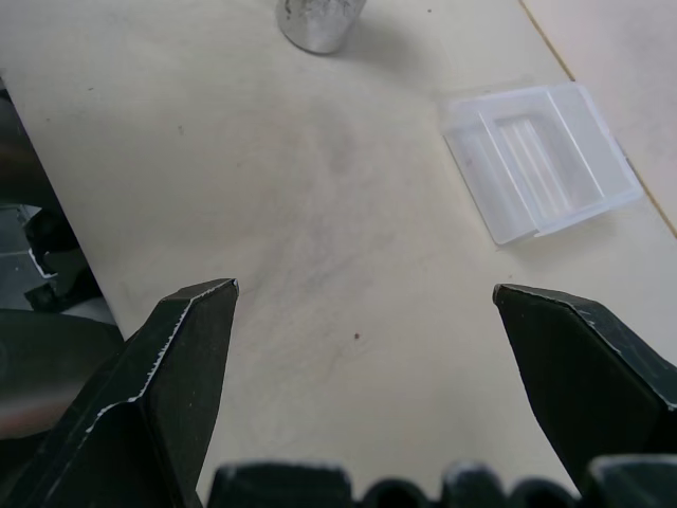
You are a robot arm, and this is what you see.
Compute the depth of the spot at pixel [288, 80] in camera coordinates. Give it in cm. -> 26.8 cm or so.
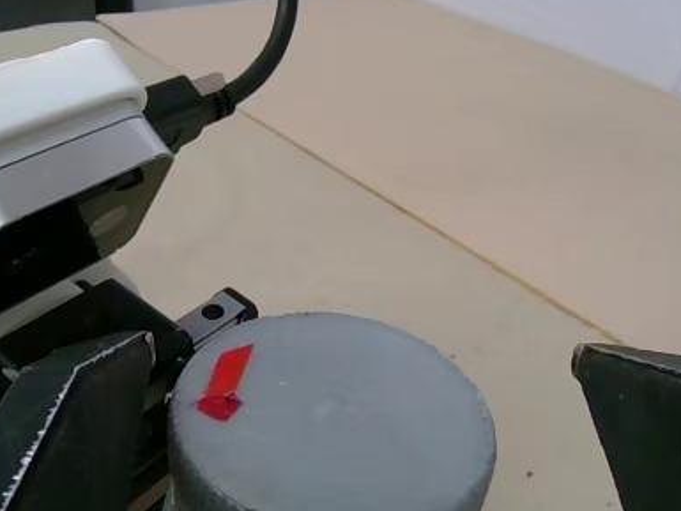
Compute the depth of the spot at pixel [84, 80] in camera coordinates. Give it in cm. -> 12.6 cm or so.
